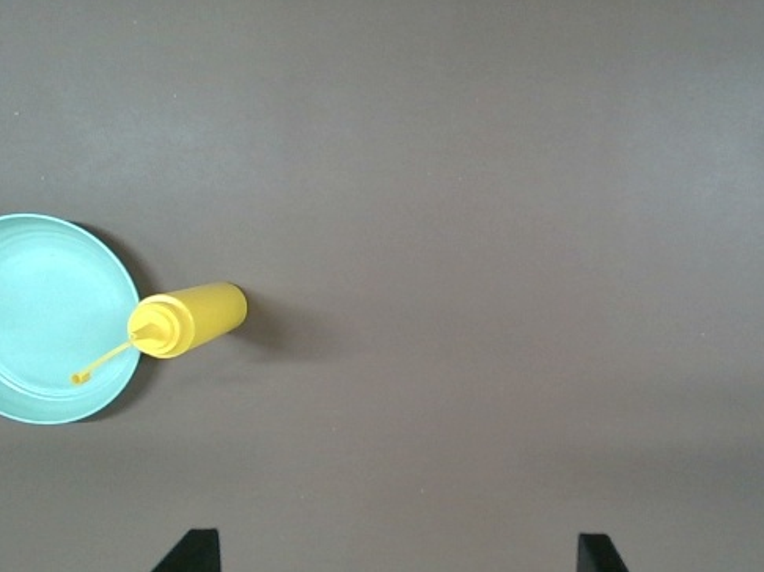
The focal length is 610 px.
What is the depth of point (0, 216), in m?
0.570
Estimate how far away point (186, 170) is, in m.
0.562
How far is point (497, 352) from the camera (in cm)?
58.7
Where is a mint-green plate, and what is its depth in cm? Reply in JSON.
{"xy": [36, 297], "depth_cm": 57.7}
